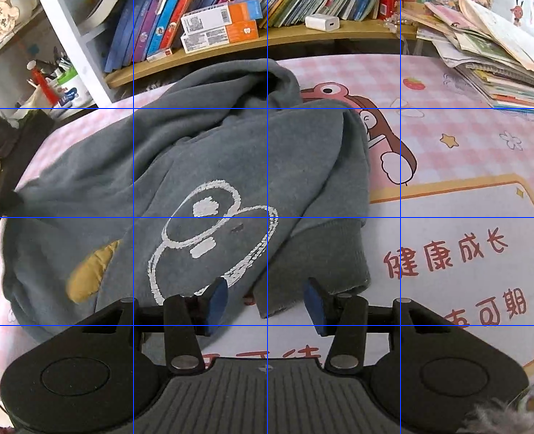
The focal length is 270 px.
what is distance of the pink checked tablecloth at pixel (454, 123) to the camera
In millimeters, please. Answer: approximately 284 millimeters
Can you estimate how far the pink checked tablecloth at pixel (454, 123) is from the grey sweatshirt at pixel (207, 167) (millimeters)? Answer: approximately 321 millimeters
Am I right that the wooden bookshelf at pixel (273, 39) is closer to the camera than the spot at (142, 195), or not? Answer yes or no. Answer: no
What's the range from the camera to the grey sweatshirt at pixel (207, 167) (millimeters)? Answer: approximately 247 millimeters
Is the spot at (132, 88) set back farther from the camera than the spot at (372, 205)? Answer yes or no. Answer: yes
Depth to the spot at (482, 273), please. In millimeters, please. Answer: approximately 178 millimeters
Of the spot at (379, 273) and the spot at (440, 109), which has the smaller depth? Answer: the spot at (379, 273)
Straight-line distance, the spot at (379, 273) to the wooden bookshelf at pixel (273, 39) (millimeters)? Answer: approximately 444 millimeters
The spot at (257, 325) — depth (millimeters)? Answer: approximately 190 millimeters
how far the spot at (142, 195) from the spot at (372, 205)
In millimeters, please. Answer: approximately 229 millimeters
